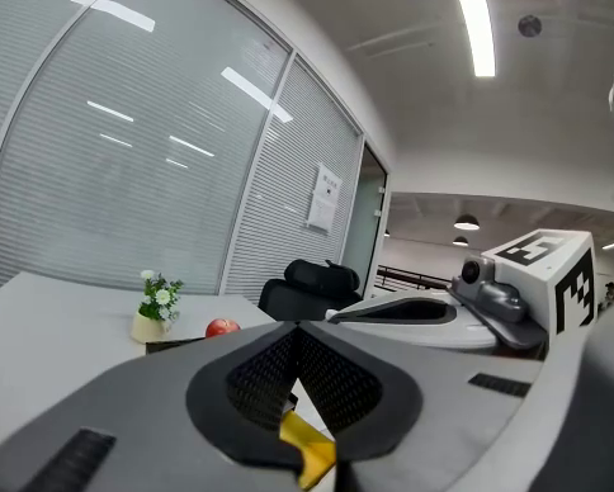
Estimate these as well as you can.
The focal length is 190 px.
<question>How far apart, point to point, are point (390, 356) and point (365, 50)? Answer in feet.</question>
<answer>Around 9.1 ft.</answer>
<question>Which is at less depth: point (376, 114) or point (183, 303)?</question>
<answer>Point (183, 303) is closest.</answer>
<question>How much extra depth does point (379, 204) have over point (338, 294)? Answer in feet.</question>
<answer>About 5.2 ft.</answer>
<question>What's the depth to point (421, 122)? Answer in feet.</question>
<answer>The camera is 8.2 ft from point (421, 122).</answer>
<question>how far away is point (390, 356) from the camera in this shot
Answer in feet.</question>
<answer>I'd estimate 0.2 ft.</answer>
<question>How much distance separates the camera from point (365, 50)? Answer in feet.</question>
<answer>Depth: 4.9 ft.</answer>
